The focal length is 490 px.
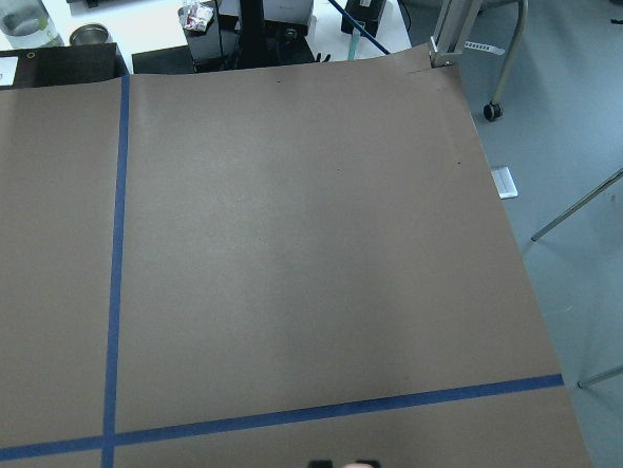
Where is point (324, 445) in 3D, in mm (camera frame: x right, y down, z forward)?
(11, 177, 411)

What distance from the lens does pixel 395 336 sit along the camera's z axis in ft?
1.49

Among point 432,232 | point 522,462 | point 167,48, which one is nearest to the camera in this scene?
point 522,462

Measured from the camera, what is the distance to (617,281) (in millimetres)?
1426

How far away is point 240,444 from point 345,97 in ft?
1.27

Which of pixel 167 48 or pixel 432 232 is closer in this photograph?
pixel 432 232

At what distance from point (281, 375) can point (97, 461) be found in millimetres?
165

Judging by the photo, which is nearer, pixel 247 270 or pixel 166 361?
pixel 166 361

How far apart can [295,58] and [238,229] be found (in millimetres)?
357

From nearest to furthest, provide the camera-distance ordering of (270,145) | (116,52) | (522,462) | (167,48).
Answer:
(522,462) → (270,145) → (116,52) → (167,48)

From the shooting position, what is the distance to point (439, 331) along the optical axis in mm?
456

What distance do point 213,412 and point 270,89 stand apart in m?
0.36

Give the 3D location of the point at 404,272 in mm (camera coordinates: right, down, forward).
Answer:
(91, 37, 480)

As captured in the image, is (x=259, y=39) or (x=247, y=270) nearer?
(x=247, y=270)

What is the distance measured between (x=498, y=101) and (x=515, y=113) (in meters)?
0.09

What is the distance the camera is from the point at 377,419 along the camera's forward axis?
421mm

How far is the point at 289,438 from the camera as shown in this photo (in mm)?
413

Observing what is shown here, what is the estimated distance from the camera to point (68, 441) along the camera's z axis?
1.333 feet

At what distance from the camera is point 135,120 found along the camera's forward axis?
1.806 ft

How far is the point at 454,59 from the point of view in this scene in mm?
588

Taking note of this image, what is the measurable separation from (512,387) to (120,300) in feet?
1.20

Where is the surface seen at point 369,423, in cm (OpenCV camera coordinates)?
(4.9, 16.1, 42.0)

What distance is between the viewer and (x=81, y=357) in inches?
17.14
